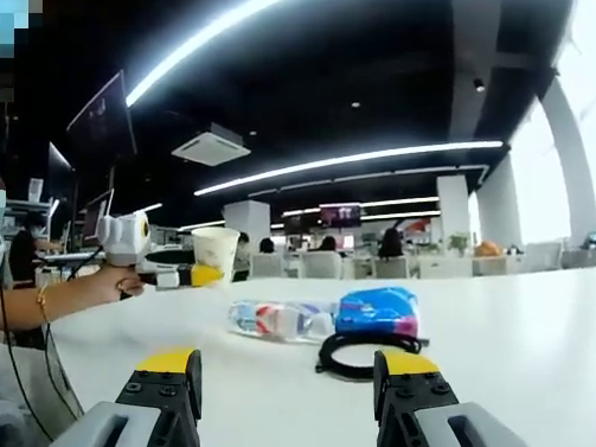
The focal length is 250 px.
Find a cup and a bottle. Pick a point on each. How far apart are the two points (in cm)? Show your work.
Cup: pixel (216, 243), depth ~ 35.6 cm
Bottle: pixel (271, 320), depth ~ 37.7 cm
Difference in the image plane ~ 14.4 cm
Depth difference = 37.7 - 35.6 = 2.1 cm
Distance = sqrt(difference in the image plane**2 + depth difference**2) = sqrt(14.4**2 + 2.1**2) = 14.6 cm
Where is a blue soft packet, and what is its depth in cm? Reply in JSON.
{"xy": [386, 308], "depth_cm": 37.2}
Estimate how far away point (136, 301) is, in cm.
66.9
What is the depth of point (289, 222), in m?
5.46
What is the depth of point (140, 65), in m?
1.88
